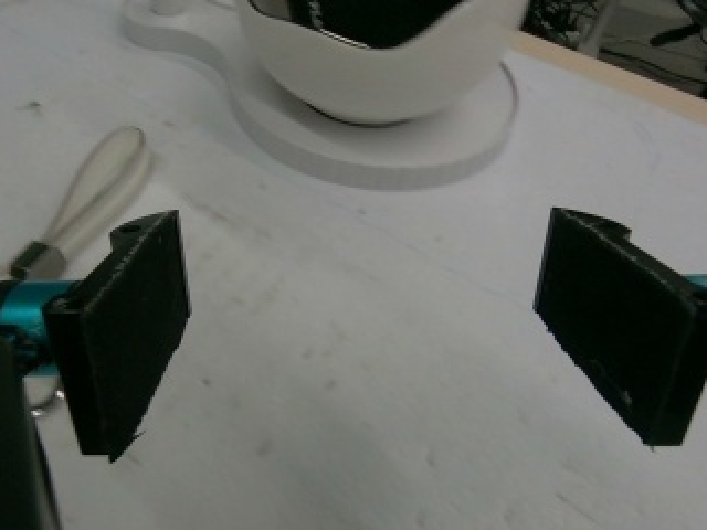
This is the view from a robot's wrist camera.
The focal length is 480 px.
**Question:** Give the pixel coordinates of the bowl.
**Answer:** (x=376, y=67)

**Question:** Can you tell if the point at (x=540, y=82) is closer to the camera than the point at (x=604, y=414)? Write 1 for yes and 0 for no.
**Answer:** 0

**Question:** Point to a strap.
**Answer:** (x=93, y=188)

